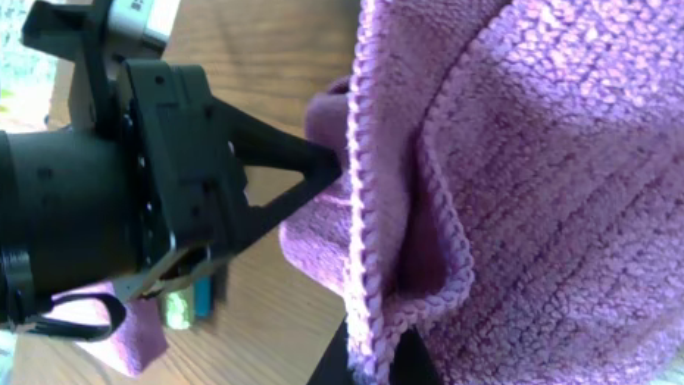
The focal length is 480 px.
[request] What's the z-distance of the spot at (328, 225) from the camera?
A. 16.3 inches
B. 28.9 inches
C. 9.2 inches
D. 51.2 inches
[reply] C
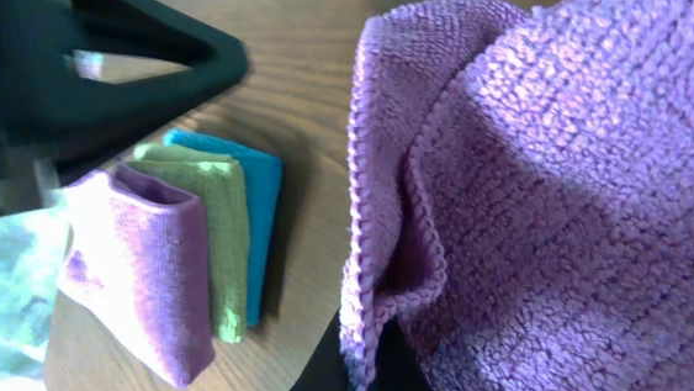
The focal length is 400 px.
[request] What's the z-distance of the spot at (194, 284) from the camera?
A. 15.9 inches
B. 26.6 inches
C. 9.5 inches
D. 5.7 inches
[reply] C
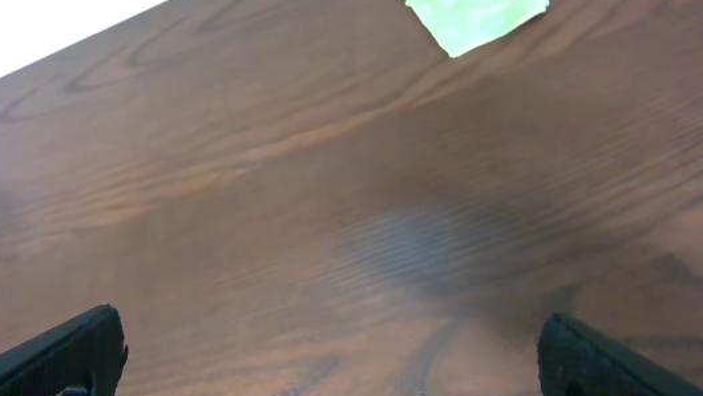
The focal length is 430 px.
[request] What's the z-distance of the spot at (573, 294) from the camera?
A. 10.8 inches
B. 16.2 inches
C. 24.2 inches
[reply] A
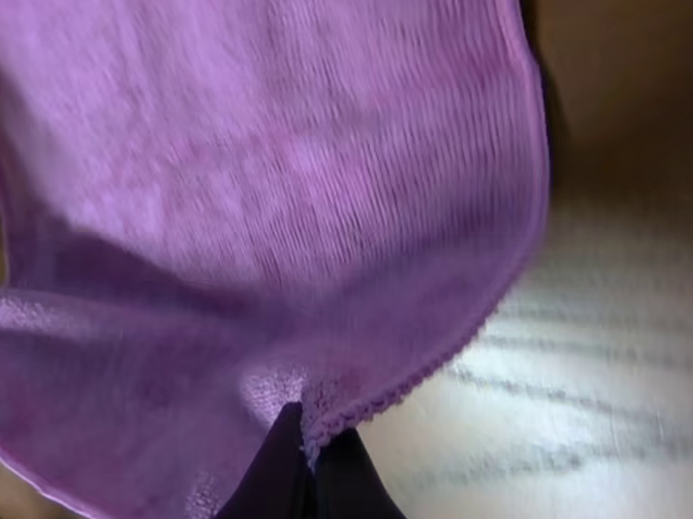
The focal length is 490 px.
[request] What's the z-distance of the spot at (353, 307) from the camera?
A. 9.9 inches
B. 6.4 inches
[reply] B
